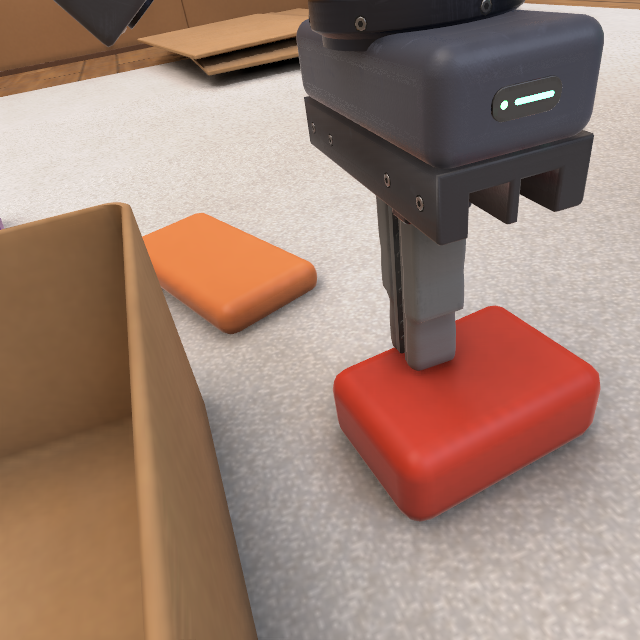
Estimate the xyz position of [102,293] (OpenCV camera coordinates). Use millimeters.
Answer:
(-98, -12, 235)

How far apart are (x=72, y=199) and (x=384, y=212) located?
1.621 feet

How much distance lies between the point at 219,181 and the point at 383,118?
0.445m

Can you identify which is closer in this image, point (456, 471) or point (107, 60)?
point (456, 471)

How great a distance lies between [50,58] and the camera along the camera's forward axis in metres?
1.646

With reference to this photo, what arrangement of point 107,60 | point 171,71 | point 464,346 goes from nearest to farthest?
point 464,346
point 171,71
point 107,60

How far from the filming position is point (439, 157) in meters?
0.126

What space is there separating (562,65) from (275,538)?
0.188 m

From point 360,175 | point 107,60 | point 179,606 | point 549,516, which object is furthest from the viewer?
point 107,60

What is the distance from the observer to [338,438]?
9.78 inches

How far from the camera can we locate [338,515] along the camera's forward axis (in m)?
0.215

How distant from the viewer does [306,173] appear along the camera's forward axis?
54.5 centimetres

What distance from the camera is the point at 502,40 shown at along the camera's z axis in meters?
0.117

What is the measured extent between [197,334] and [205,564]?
226 millimetres

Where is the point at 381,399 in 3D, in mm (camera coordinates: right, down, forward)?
(25, 33, 215)

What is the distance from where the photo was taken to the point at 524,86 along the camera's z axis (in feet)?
0.396

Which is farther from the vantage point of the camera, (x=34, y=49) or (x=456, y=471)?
(x=34, y=49)

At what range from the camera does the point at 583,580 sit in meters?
0.181

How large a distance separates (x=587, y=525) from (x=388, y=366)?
0.097 m

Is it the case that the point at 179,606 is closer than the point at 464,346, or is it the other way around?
the point at 179,606

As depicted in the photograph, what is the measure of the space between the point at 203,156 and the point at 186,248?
0.964ft

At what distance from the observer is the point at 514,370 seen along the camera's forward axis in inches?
8.59

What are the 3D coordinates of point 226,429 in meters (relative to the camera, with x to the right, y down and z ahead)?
(-0.047, 0.055, 0.263)
